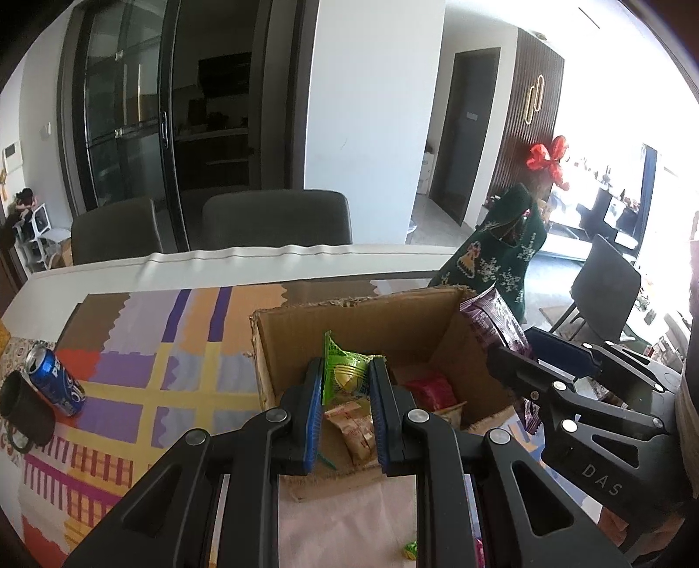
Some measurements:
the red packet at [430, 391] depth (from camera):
30.1 cm
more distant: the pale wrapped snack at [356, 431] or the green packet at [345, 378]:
the pale wrapped snack
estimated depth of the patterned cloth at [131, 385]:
28.5 cm
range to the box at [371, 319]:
26.6 cm
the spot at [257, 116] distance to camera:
115.2 cm
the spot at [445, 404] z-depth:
29.5 cm
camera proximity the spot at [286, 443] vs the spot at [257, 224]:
the spot at [286, 443]
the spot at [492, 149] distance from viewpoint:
195.0 cm
